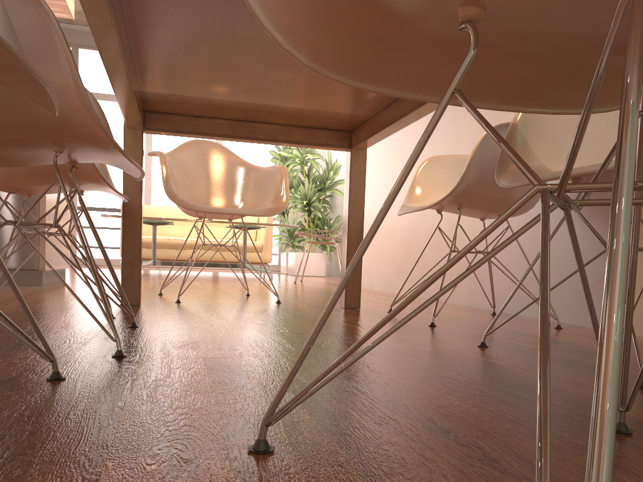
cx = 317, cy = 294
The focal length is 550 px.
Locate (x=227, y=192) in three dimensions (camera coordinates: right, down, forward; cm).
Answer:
(-49, -56, 304)

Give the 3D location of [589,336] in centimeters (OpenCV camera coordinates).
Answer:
(89, 13, 181)

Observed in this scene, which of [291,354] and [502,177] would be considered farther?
[502,177]

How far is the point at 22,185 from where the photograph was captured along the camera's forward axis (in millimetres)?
1805

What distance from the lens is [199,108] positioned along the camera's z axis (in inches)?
85.0

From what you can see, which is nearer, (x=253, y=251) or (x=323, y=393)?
(x=323, y=393)

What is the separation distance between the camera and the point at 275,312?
7.17 ft

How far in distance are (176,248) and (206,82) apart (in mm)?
4920

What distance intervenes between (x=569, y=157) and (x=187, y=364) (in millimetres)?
856

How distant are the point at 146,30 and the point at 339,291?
3.91 feet

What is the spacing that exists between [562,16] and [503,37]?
8cm

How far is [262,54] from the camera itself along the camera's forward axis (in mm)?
1557

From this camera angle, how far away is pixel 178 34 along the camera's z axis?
4.72 feet

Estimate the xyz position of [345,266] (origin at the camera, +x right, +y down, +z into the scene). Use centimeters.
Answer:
(13, -13, 248)

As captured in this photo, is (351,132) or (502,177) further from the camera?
(351,132)

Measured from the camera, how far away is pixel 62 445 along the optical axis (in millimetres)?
605

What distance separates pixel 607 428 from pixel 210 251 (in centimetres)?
665

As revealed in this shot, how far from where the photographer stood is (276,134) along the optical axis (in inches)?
92.9

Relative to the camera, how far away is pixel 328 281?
577cm

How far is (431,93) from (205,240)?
20.3 ft

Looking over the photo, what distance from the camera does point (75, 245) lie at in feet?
4.48

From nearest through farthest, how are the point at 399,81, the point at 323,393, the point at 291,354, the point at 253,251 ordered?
the point at 399,81 < the point at 323,393 < the point at 291,354 < the point at 253,251

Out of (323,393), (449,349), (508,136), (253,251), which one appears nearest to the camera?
(323,393)
